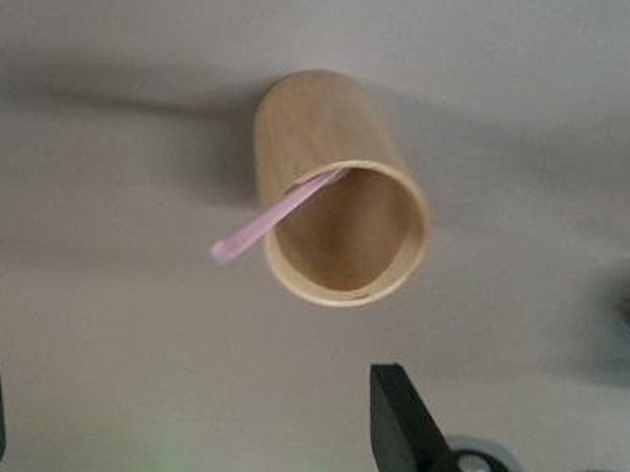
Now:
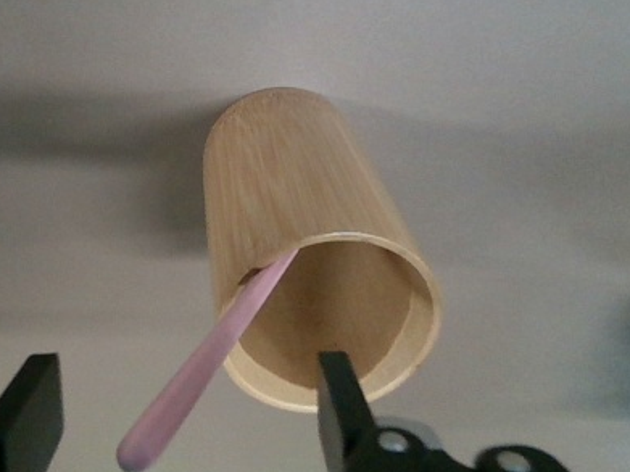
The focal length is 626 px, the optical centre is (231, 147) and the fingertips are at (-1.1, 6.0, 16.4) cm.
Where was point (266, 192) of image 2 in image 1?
[305, 137]
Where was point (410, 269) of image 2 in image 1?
[409, 196]
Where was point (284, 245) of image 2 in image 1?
[318, 167]
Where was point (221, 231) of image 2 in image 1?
[269, 164]
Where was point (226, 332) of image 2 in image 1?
[273, 208]
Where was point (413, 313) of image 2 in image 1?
[409, 235]
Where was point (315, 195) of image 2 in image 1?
[341, 138]
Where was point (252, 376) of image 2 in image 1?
[285, 270]
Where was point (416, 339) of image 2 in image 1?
[410, 253]
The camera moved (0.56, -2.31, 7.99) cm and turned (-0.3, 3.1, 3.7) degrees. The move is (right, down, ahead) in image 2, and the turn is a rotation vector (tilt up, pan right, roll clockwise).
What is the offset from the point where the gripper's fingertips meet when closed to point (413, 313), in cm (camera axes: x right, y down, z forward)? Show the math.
In image 1: (409, 235)
Lens distortion: small
Without the rotation = (409, 235) rotated by (0.3, -3.1, -3.7) degrees = (378, 220)
Parallax in y = 220 - 313 = -93 px
Pixels from centre = 220 - 147 = 73 px
Depth = (focal length * move down - pixels from centre * move ahead) / parallax = (626 * (-2.31) - 73 * 7.99) / (-93) = (-1446.06 - 583.27) / (-93) = -2029.33 / (-93) = 21.8 cm
Right of the camera = (x - centre x) * depth / focal length = (413 - 231) * 21.8 / 626 = 6.3 cm
Down from the camera = (y - centre y) * depth / focal length = (313 - 147) * 21.8 / 626 = 5.8 cm
From the fingertips = (right, down, depth) - fingertips = (6.3, 5.8, 21.8) - (-1.1, 6.0, 16.4) = (7.4, -0.2, 5.4) cm
Would the fingertips close on that exact spot? no
